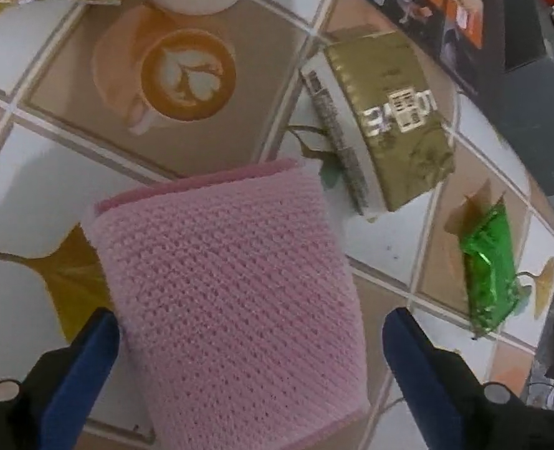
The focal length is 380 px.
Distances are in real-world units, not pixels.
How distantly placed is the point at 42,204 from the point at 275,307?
88 mm

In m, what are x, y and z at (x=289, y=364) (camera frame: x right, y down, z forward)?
(0.005, 0.046, 0.121)

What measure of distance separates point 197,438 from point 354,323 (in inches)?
2.65

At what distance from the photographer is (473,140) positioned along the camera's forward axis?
214mm

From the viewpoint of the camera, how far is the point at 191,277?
11.2cm

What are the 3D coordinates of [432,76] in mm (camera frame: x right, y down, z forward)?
(95, -88, 205)

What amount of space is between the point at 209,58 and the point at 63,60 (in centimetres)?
6.1

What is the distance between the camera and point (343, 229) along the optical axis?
0.554 ft

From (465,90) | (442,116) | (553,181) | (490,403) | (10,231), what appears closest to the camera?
(490,403)

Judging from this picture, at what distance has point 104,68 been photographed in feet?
0.42

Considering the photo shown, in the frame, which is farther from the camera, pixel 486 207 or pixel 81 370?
pixel 486 207

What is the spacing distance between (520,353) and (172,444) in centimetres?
25.5

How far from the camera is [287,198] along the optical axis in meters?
0.13

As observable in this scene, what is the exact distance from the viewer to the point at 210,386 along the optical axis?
0.364ft

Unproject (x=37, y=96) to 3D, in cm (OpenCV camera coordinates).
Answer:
(-8.8, -4.8, 11.6)

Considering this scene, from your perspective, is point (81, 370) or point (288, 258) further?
point (288, 258)

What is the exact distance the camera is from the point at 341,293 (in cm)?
13.2

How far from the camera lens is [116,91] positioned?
0.426ft

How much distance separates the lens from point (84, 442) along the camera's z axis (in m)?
0.11

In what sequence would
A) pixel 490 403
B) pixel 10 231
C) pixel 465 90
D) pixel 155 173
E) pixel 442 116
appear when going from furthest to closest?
pixel 465 90 → pixel 442 116 → pixel 155 173 → pixel 10 231 → pixel 490 403

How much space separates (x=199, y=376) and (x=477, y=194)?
19.1cm

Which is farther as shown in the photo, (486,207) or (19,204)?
(486,207)

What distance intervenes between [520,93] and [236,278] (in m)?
0.77
